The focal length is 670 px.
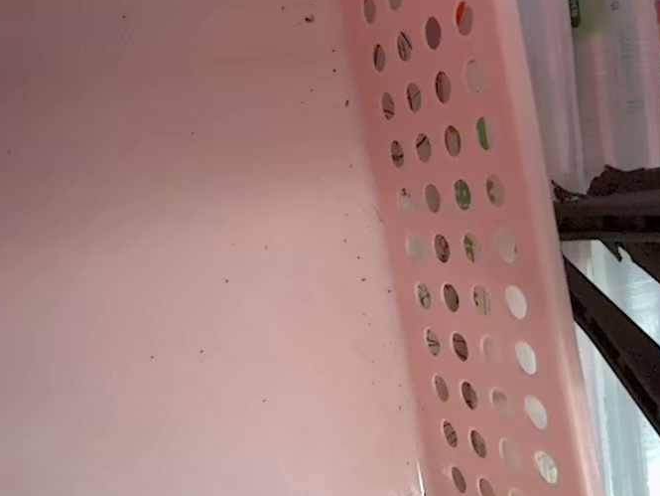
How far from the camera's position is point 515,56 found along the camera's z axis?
15.9 cm

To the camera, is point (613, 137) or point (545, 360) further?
point (613, 137)

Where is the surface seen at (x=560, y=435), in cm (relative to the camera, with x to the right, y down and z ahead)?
(6.2, 4.7, 17.4)

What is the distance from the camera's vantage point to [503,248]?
176 millimetres

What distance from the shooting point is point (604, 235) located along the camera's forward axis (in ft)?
0.581

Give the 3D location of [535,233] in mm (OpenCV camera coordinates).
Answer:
(52, -3, 164)

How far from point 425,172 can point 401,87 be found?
2.5cm

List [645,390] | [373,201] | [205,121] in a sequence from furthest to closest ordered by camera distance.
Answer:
1. [373,201]
2. [205,121]
3. [645,390]

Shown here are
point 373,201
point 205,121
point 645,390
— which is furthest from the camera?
point 373,201

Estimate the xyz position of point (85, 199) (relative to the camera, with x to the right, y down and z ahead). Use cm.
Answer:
(-6.2, -1.3, 20.1)

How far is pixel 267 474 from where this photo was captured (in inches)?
8.67

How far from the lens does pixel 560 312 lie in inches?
6.52

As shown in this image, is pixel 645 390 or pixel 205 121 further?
pixel 205 121

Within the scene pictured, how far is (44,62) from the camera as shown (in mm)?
197

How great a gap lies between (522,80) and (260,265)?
0.325 ft

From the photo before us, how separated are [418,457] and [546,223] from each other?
108mm

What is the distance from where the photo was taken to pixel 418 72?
193 millimetres

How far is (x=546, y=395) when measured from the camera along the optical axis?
17.5cm

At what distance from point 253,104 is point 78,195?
5.3 cm

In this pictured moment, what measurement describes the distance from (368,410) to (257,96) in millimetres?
102

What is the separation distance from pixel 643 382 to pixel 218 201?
0.432 ft

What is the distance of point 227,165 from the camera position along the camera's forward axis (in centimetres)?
21.5
